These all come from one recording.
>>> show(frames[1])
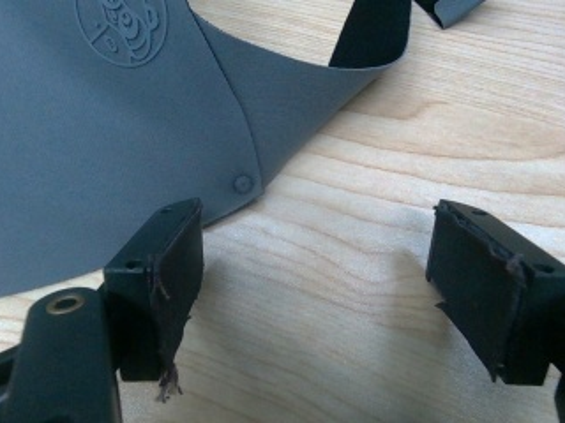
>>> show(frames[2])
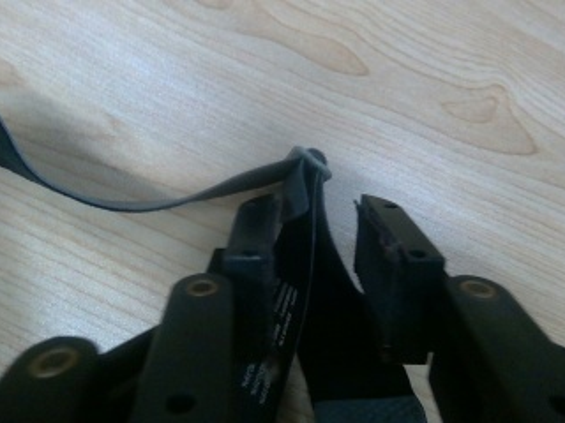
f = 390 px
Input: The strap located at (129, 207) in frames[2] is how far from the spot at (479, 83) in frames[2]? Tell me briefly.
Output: Roughly 12.8 centimeters.
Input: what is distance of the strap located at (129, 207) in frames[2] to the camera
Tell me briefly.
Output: Somewhere near 11.4 centimeters.
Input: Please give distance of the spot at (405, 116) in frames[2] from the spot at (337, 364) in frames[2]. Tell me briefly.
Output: About 8.6 centimeters apart.
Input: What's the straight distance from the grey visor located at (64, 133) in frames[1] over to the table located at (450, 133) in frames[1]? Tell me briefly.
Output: About 12.1 centimeters, straight-line.
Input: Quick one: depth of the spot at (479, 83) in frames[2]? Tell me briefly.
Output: 13.9 centimeters or so.
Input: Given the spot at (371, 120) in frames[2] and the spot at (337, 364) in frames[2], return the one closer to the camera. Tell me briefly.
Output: The spot at (337, 364) in frames[2] is in front.
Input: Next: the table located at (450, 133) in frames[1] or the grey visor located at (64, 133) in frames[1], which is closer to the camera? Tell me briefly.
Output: It looks like the grey visor is nearer.
